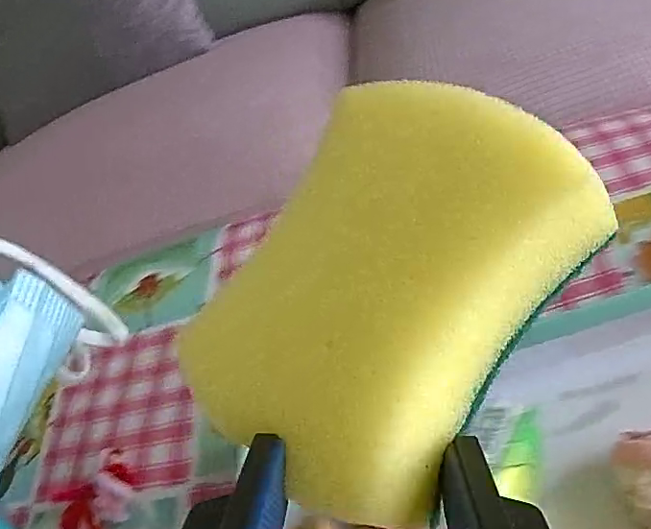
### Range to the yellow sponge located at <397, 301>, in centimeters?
about 11.7 cm

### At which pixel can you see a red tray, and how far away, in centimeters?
no red tray in view

